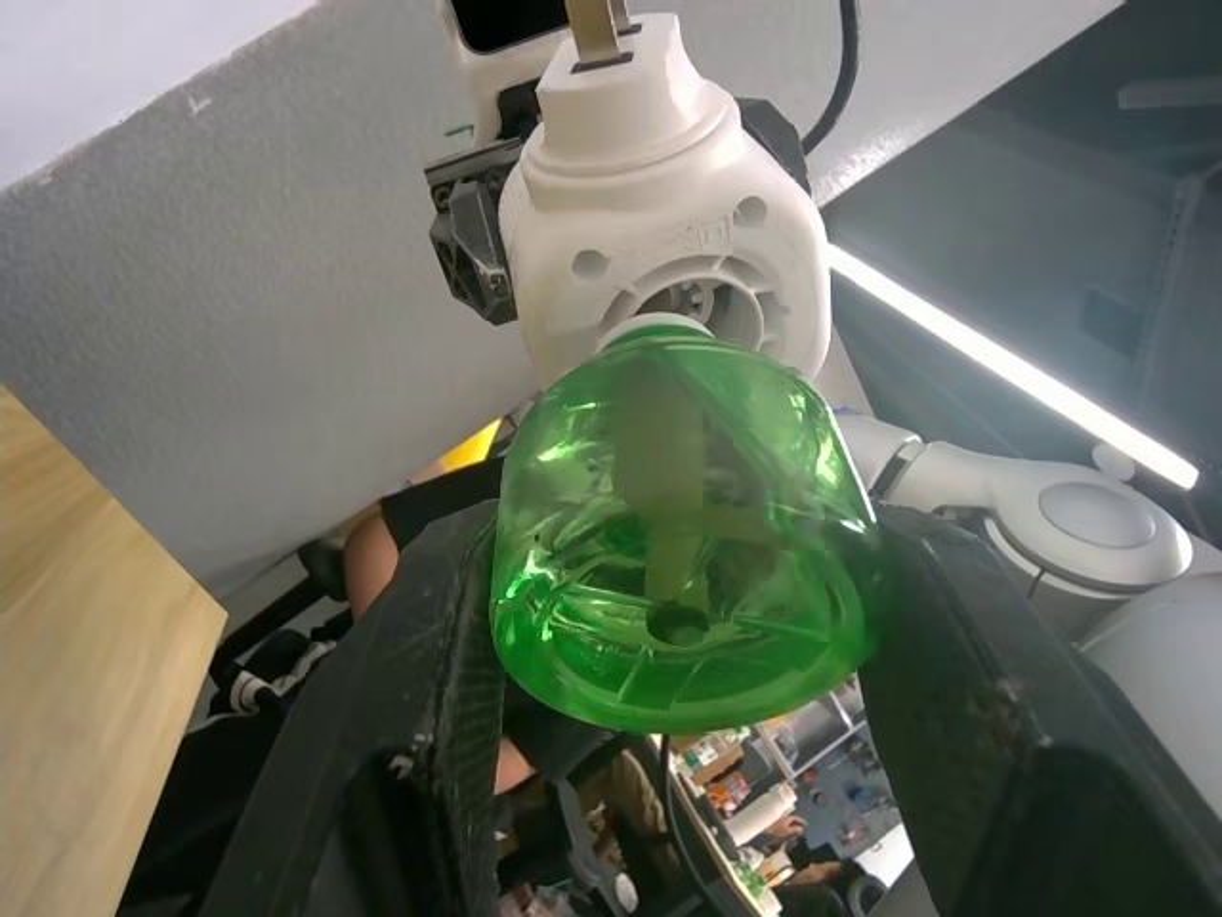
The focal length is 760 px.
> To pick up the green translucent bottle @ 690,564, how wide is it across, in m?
I'd say 0.040 meters.
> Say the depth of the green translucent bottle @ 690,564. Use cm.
Roughly 7.7 centimeters.
